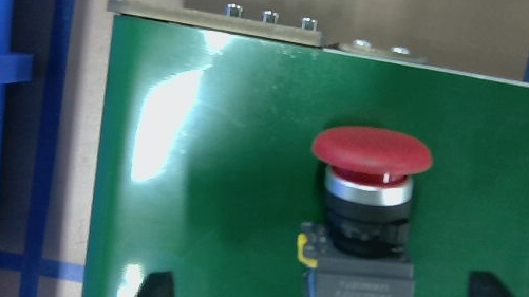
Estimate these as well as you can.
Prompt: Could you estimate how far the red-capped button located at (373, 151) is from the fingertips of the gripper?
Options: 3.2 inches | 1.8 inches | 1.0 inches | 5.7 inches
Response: 1.8 inches

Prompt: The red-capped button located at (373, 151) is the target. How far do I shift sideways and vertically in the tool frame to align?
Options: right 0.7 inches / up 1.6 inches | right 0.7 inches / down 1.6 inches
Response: right 0.7 inches / up 1.6 inches

